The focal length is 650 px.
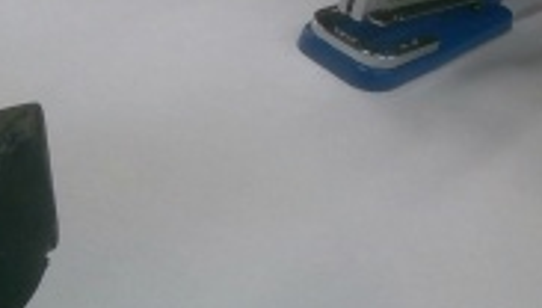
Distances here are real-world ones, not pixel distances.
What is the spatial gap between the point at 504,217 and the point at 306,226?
77 millimetres

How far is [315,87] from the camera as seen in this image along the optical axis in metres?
0.295

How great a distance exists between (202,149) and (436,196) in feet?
0.300

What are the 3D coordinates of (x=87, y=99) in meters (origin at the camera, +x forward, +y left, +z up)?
(0.268, 0.076, 0.023)

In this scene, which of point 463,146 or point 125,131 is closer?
point 125,131

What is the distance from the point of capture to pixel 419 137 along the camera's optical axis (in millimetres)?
275

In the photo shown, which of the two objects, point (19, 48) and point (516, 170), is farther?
point (19, 48)

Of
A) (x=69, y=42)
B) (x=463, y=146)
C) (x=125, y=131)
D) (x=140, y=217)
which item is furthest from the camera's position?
(x=69, y=42)

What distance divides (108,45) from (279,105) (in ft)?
0.290

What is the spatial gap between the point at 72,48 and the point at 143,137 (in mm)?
72

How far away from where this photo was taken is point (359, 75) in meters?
0.297

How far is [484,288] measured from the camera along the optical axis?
0.214 m

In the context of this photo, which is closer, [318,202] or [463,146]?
[318,202]

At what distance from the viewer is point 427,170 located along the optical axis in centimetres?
25.8

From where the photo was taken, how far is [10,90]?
26.6 centimetres

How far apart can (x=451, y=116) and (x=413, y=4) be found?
65mm

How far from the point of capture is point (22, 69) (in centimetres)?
27.7

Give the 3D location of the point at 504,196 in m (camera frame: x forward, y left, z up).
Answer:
(0.251, -0.091, -0.016)

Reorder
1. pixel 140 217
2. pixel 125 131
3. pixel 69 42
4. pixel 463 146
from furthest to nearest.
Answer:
1. pixel 69 42
2. pixel 463 146
3. pixel 125 131
4. pixel 140 217

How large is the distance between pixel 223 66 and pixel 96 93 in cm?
6.0

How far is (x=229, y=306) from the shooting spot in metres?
0.198

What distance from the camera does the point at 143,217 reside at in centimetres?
22.1

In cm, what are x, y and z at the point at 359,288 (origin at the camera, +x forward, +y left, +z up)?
(20.9, -2.8, -4.2)
